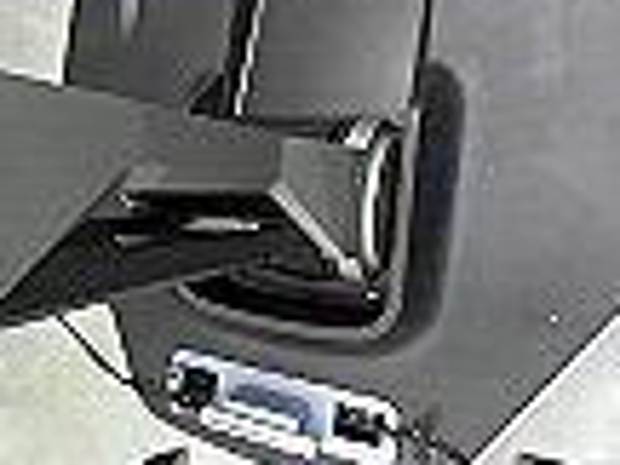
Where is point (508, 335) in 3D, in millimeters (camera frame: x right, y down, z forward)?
(140, 74, 376)

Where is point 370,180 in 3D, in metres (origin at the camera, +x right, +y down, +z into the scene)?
(0.040, -0.035, 0.349)

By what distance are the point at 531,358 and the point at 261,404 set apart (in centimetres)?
22.5

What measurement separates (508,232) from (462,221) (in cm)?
3.2

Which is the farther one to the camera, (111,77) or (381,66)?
(111,77)

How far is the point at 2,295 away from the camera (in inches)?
5.78

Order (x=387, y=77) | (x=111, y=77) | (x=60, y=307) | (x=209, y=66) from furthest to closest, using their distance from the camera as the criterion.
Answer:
(x=111, y=77)
(x=209, y=66)
(x=387, y=77)
(x=60, y=307)

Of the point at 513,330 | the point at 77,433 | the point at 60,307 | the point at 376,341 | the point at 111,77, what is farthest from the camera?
the point at 77,433

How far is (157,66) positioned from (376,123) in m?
0.29

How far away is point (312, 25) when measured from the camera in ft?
1.66

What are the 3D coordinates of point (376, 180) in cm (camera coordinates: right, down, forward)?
(4.4, -3.5, 35.1)

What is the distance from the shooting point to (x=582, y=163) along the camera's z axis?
367mm

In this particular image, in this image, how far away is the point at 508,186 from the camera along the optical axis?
38.1 cm

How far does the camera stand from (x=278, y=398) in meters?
0.45

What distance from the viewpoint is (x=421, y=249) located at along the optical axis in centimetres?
39.8

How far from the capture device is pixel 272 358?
45.7 centimetres

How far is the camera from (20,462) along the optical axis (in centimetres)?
103.9

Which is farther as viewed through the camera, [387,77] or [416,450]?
[387,77]

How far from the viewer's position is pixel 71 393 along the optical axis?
3.249 feet

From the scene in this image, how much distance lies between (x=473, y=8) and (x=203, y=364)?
15.07 inches

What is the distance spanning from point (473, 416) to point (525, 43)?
0.28 meters

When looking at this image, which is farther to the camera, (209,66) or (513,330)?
(209,66)

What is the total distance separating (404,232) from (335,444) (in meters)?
0.18
